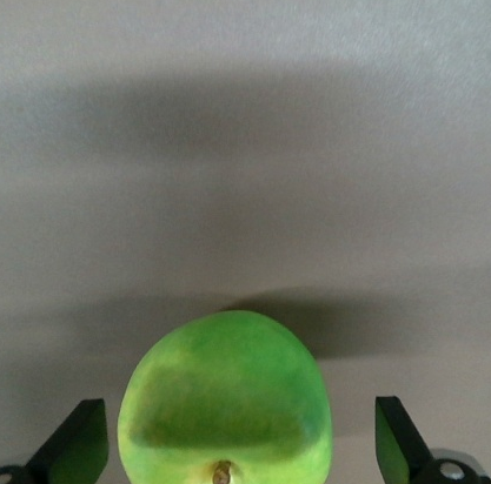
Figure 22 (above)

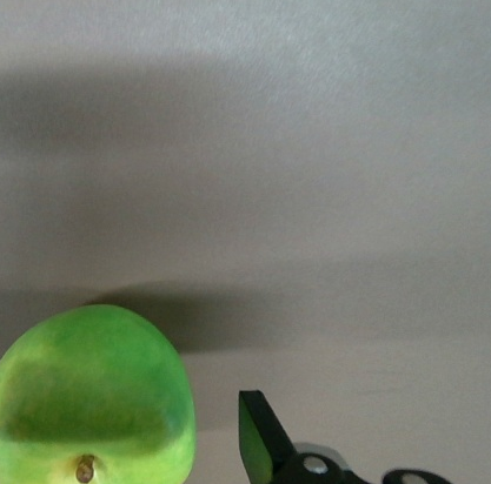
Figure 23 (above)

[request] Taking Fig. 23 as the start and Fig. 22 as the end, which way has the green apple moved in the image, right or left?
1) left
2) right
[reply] 2) right
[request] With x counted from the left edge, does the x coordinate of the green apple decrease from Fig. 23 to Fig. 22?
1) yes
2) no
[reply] 2) no
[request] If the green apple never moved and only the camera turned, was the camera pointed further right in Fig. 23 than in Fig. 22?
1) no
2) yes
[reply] 2) yes
